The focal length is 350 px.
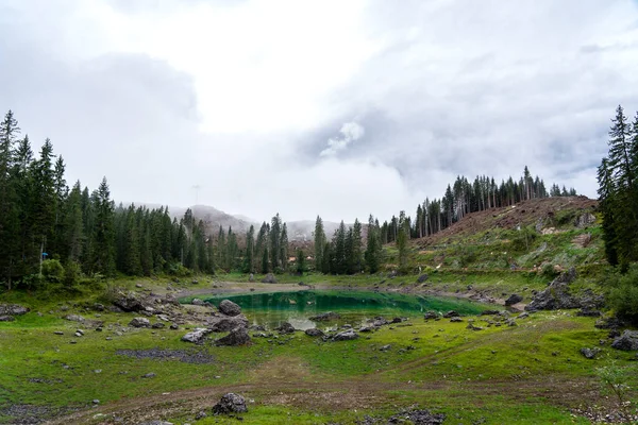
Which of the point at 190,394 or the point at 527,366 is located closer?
the point at 190,394

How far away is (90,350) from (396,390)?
2914 cm

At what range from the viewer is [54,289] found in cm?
5269

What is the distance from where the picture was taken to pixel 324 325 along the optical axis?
191 ft

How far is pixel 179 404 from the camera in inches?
870

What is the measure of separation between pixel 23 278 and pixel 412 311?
69337 mm

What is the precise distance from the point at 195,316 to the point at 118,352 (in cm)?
2821

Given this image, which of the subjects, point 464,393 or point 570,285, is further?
point 570,285

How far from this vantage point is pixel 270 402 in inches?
888

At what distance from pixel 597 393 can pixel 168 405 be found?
88.8ft

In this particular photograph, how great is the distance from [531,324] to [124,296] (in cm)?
5885

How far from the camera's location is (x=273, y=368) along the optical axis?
3181cm

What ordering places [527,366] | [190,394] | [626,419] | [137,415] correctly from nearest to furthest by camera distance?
1. [626,419]
2. [137,415]
3. [190,394]
4. [527,366]

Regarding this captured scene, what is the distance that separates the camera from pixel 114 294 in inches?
2191

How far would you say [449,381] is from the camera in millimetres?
26453

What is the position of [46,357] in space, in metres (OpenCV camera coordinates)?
(-23.56, 12.54, 30.03)

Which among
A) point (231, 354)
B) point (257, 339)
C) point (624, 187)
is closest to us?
point (231, 354)

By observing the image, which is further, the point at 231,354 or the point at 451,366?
the point at 231,354

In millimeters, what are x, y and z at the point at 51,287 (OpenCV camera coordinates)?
(-40576, 11374, 52750)

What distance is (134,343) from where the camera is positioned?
1494 inches

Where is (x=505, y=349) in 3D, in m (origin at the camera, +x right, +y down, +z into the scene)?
(17.51, 12.82, 32.62)

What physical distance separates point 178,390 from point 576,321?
1746 inches

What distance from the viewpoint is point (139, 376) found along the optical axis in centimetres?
2802
